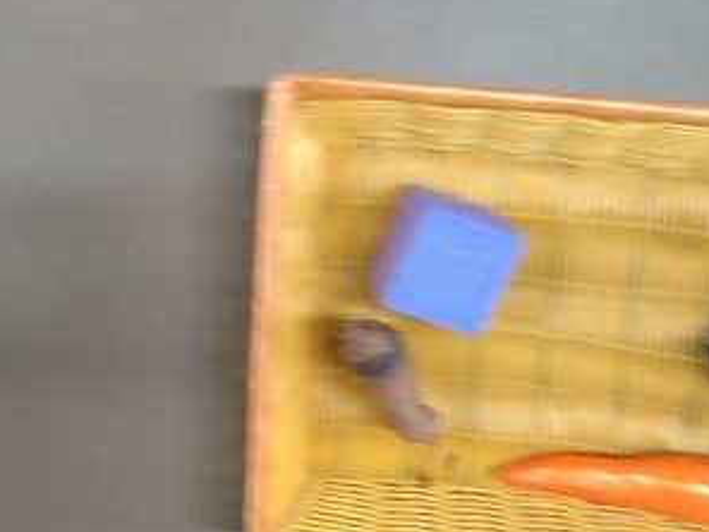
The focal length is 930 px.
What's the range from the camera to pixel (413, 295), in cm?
approximately 52.1 cm
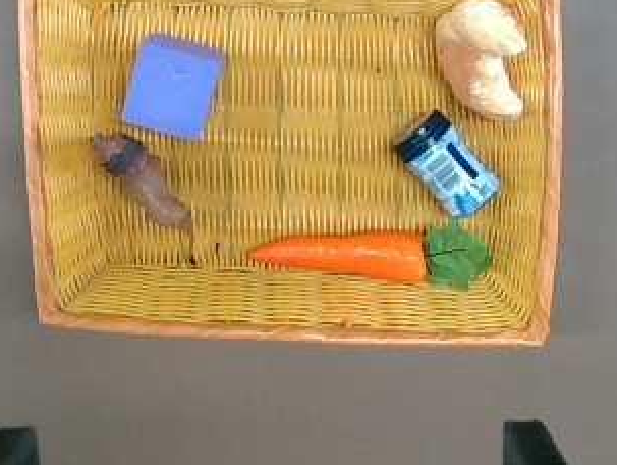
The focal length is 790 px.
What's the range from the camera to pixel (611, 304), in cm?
approximately 66.5 cm
